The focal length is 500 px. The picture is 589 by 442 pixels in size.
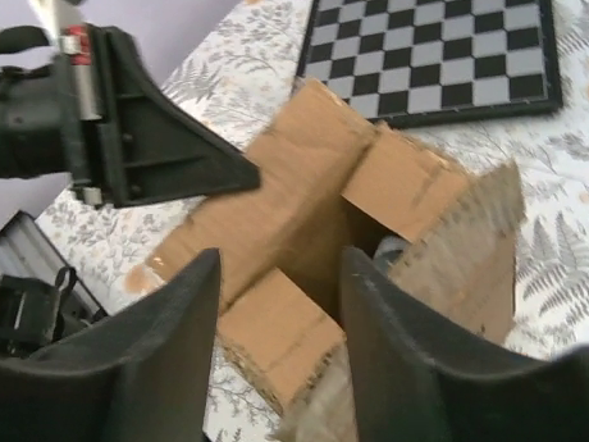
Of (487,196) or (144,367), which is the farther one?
(487,196)

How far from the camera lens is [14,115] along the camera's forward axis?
264 mm

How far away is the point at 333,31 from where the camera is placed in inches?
26.94

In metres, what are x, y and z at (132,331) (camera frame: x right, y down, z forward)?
(-0.028, 0.019, 0.086)

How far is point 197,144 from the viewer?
0.962 ft

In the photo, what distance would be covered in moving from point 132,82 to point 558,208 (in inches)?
15.67

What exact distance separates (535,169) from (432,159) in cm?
25.8

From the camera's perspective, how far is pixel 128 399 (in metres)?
0.060

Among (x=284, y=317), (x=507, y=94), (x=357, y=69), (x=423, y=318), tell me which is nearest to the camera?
(x=423, y=318)

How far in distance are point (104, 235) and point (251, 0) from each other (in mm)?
462

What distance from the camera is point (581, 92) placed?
1.702 feet

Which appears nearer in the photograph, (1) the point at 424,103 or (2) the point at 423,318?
(2) the point at 423,318

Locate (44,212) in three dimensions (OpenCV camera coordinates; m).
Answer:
(-0.395, -0.014, 0.783)

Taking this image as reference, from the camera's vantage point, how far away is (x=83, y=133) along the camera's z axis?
26.4 centimetres

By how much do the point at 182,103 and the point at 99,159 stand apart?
1.718ft

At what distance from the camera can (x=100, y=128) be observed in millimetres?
269

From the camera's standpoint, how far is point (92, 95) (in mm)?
259

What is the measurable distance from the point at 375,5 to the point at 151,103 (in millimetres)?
495

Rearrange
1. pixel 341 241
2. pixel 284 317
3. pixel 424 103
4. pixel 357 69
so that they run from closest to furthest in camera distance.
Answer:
pixel 284 317
pixel 341 241
pixel 424 103
pixel 357 69

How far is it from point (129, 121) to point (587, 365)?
280mm

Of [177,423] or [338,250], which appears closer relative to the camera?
[177,423]

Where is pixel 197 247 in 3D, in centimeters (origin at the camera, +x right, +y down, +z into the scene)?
(-5.8, 1.6, 30.3)

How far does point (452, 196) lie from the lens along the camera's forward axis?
11.18 inches
